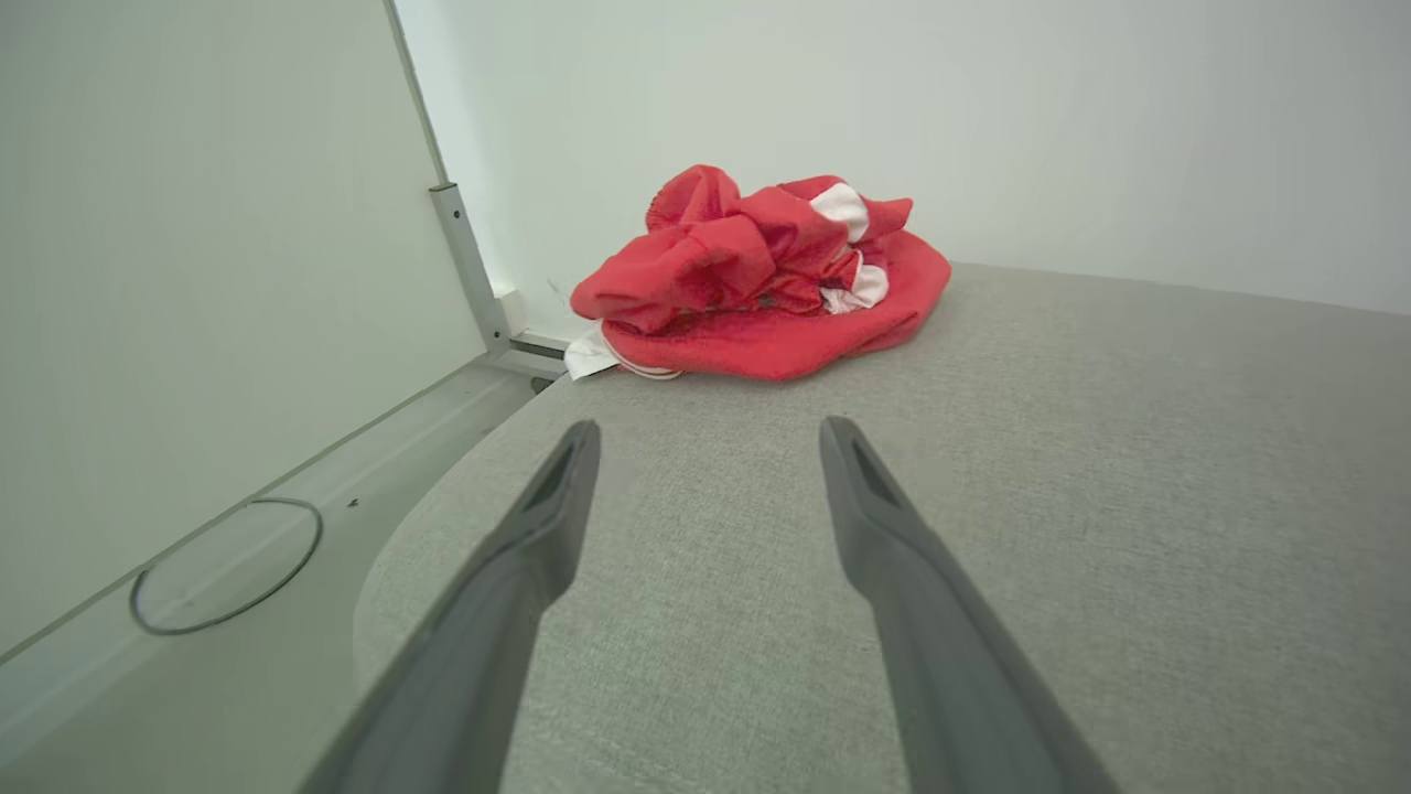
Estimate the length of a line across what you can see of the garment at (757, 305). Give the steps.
Actual size ≈ 10.9 cm
Edges: (756, 377), (759, 191)
Size in pixels = √((759 − 756)² + (377 − 191)²) = 186 px
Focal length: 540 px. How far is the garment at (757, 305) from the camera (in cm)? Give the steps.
Depth = focal length × actual size / size in pixels = 540 × 10.9 / 186 = 31.6 cm
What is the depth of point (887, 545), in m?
0.080
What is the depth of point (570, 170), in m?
0.862
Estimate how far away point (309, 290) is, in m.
0.766
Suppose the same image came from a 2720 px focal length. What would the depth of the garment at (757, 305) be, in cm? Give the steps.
Depth = focal length × actual size / size in pixels = 2720 × 10.9 / 186 = 159.4 cm
